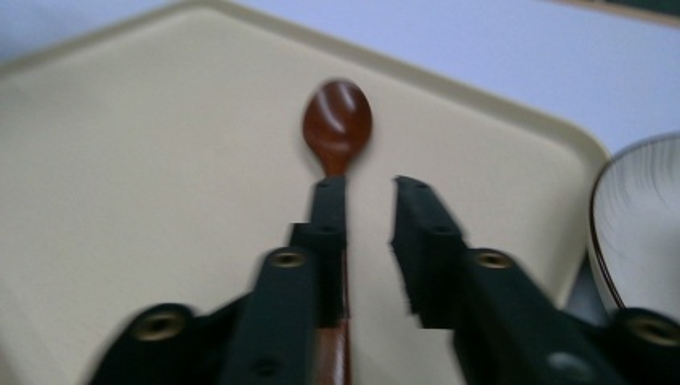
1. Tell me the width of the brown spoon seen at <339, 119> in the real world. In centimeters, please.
3.9 cm
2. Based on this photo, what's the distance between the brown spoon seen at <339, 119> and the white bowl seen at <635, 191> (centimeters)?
14.8 cm
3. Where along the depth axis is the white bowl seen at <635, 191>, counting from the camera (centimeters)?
16.0 cm
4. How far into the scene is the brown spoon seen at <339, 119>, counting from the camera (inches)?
7.8 in
